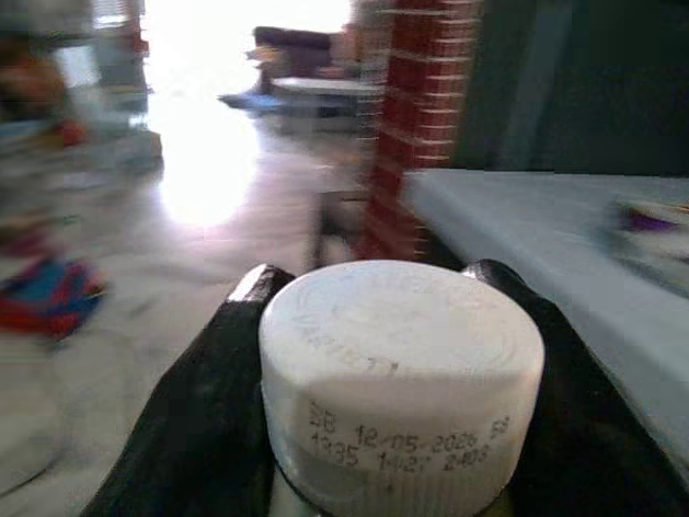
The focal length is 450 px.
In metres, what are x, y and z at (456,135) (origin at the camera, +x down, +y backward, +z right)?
(-0.153, -0.552, 0.138)

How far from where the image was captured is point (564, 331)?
6.4 cm

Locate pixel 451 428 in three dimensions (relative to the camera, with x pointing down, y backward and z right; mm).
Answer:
(20, -52, 12)

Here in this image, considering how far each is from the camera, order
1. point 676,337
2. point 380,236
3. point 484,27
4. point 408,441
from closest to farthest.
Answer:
point 408,441 < point 676,337 < point 484,27 < point 380,236

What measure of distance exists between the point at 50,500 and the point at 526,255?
38.86 inches

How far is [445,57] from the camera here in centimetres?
50.0

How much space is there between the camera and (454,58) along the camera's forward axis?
50.4cm

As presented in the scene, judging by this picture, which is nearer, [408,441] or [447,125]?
[408,441]

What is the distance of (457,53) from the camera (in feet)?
1.647

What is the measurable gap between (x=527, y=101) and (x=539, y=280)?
316 mm

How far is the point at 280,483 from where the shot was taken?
0.199 ft

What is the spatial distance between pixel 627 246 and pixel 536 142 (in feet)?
0.942

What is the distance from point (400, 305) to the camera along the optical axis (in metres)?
0.064

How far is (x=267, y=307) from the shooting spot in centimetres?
6.4

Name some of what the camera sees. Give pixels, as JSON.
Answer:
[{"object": "white ribbed screw cap", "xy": [400, 379]}]

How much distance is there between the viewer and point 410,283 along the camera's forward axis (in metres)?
0.068

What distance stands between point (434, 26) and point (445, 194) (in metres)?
0.191

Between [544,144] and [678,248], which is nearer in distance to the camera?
[678,248]
